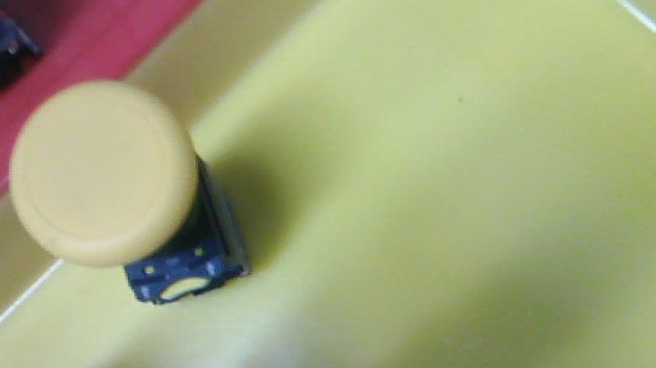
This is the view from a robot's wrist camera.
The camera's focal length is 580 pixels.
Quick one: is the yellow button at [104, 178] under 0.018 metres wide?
no
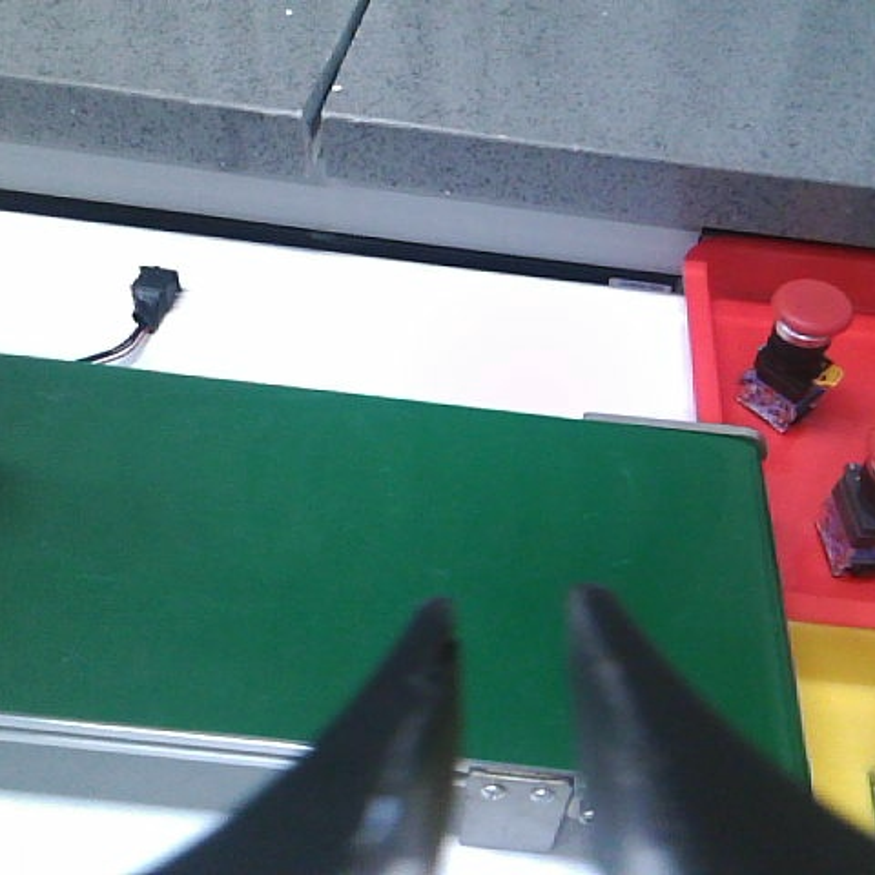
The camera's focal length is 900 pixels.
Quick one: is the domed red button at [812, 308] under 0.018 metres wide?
no
